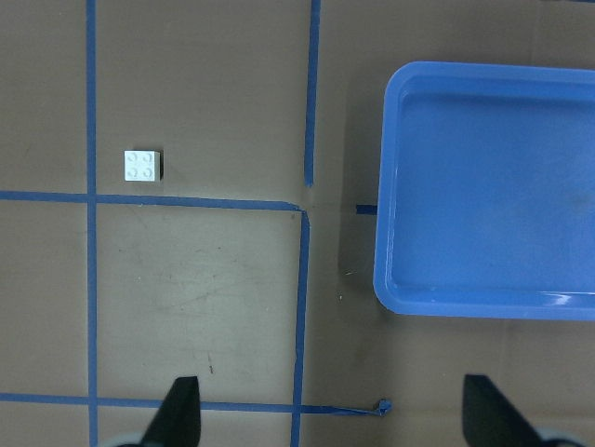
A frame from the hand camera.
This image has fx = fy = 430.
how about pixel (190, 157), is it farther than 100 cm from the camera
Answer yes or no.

No

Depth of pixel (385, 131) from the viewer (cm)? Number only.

44.5

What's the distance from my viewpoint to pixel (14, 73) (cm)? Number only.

46.6

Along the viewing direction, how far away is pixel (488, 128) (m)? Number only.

0.475

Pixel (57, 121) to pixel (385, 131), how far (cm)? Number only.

35.6

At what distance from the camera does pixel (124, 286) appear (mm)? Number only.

493

